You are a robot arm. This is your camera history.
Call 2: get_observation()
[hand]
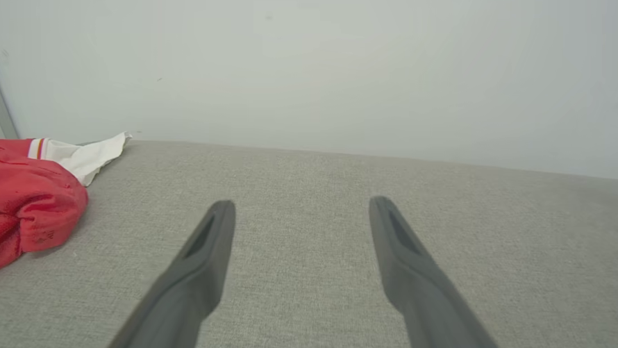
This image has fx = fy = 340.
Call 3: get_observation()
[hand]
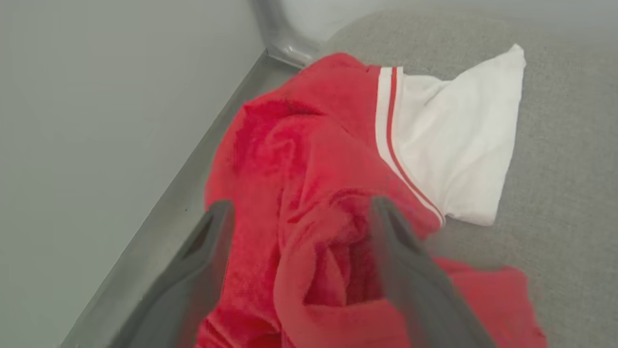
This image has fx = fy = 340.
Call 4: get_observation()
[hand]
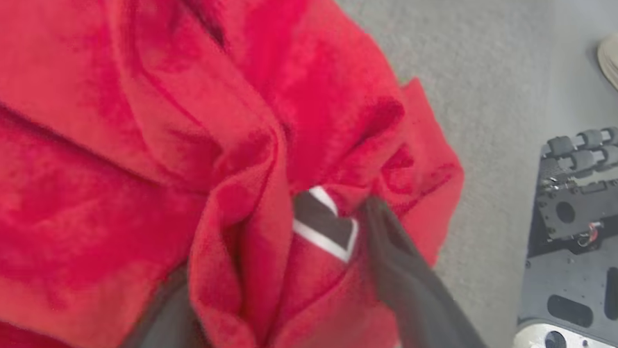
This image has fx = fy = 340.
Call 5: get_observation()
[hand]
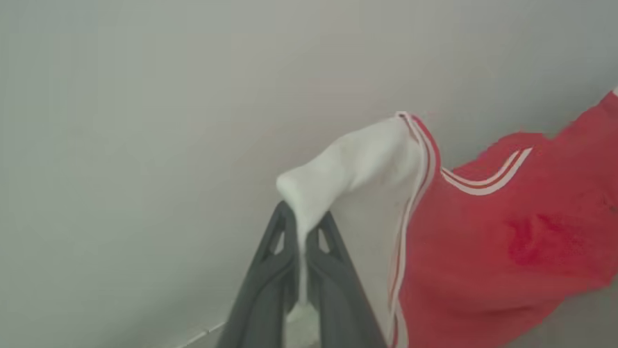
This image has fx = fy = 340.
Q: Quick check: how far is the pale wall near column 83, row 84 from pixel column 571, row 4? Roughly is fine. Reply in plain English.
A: Going straight from the pale wall near column 83, row 84 to pixel column 571, row 4 covers 52 cm.
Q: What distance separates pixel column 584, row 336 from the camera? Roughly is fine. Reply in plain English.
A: Looking through the camera, pixel column 584, row 336 is about 22 cm away.
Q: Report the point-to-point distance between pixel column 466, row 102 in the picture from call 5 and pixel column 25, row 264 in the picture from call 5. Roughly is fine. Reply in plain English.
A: Measured in 3D, the distance from pixel column 466, row 102 in the picture from call 5 to pixel column 25, row 264 in the picture from call 5 is 52 cm.
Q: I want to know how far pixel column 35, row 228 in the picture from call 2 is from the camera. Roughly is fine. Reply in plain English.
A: The camera is separated from pixel column 35, row 228 in the picture from call 2 by 27 cm.
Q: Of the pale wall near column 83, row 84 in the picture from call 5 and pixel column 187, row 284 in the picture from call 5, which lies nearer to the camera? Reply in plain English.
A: Between the pale wall near column 83, row 84 in the picture from call 5 and pixel column 187, row 284 in the picture from call 5, the lens is nearest to the pale wall near column 83, row 84 in the picture from call 5.
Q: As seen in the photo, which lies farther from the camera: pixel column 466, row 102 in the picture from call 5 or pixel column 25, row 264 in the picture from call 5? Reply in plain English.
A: Between pixel column 466, row 102 in the picture from call 5 and pixel column 25, row 264 in the picture from call 5, the greater distance from the camera belongs to pixel column 466, row 102 in the picture from call 5.
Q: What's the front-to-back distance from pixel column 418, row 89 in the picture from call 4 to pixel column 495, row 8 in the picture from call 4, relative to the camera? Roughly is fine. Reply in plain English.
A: Depth-wise, pixel column 495, row 8 in the picture from call 4 exceeds pixel column 418, row 89 in the picture from call 4 by 3 cm.
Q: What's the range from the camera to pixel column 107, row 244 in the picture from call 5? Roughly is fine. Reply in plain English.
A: The distance between the lens and pixel column 107, row 244 in the picture from call 5 is 36 cm.
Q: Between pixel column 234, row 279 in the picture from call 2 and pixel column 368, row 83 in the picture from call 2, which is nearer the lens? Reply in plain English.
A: In the depth comparison of pixel column 368, row 83 in the picture from call 2 and pixel column 234, row 279 in the picture from call 2, the closer one is pixel column 234, row 279 in the picture from call 2.
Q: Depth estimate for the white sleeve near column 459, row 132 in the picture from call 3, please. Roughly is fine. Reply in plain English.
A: Relative to the camera, the white sleeve near column 459, row 132 in the picture from call 3 sits at a depth of 23 cm.
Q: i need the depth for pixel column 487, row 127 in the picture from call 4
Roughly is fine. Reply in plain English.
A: Pixel column 487, row 127 in the picture from call 4 has a depth from the camera of 15 cm.
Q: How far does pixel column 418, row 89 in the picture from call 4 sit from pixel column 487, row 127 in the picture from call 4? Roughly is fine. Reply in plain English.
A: The Euclidean distance from pixel column 487, row 127 in the picture from call 4 to pixel column 418, row 89 in the picture from call 4 measures 4 cm.
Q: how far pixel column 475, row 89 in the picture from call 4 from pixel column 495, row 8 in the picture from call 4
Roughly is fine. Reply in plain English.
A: The vector from pixel column 475, row 89 in the picture from call 4 to pixel column 495, row 8 in the picture from call 4 has a length of 5 cm.
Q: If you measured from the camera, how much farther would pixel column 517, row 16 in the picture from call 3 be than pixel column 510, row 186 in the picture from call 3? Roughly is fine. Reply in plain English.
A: Depth-wise, pixel column 517, row 16 in the picture from call 3 exceeds pixel column 510, row 186 in the picture from call 3 by 19 cm.
